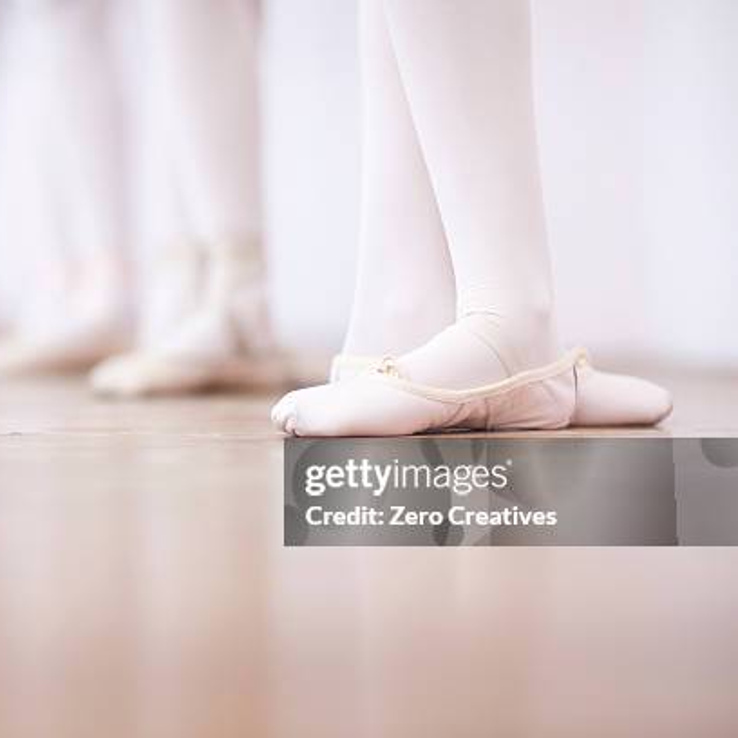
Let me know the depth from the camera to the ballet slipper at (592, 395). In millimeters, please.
approximately 1395 millimeters

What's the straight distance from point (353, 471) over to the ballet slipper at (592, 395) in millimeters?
approximately 337 millimeters

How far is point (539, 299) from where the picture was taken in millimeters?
approximately 1343 millimeters

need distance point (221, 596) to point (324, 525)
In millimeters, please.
approximately 87 millimeters

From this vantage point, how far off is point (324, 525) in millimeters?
approximately 1073 millimeters

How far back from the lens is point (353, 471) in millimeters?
approximately 1105 millimeters

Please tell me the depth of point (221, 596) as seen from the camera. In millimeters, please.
approximately 1006 millimeters

